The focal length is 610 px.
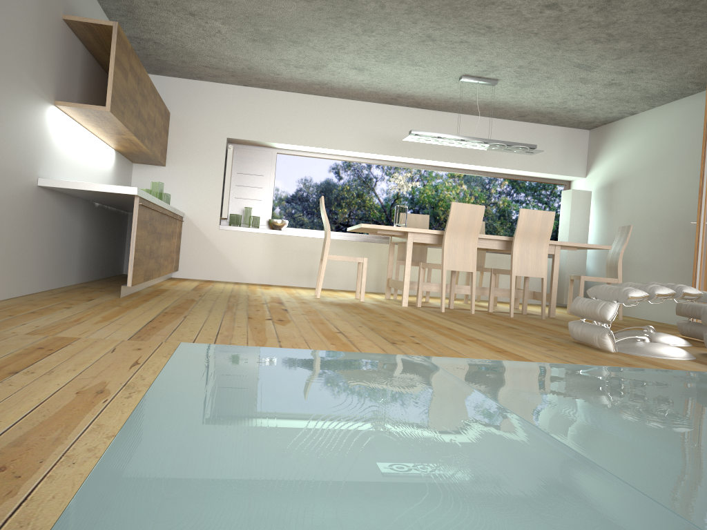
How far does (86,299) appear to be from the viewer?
414 centimetres

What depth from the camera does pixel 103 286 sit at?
5312 mm

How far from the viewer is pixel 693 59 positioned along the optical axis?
548 cm

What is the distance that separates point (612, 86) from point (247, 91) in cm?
423

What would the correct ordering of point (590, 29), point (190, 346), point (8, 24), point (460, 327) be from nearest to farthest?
1. point (190, 346)
2. point (8, 24)
3. point (460, 327)
4. point (590, 29)

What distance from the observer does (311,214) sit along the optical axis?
8227 millimetres

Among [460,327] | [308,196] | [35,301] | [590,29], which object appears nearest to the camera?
[35,301]

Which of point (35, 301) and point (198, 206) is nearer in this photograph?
point (35, 301)

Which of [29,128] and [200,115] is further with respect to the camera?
[200,115]

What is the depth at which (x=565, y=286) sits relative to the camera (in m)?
7.93

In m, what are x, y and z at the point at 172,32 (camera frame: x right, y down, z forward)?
(-1.75, -2.06, 5.91)

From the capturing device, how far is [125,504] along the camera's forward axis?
1022 millimetres

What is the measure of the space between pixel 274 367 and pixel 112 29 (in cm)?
329

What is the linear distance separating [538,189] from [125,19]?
19.1 feet

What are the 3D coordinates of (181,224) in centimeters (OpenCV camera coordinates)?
(-208, -27, 739)

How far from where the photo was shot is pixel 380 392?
2.04m

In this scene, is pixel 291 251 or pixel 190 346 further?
pixel 291 251

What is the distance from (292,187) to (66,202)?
143 inches

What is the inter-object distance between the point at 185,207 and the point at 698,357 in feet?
18.9

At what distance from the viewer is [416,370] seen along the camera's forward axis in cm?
249

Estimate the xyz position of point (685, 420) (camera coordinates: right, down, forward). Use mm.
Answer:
(1082, 566, 1991)

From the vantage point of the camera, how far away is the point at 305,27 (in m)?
5.47

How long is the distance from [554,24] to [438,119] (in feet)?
10.4
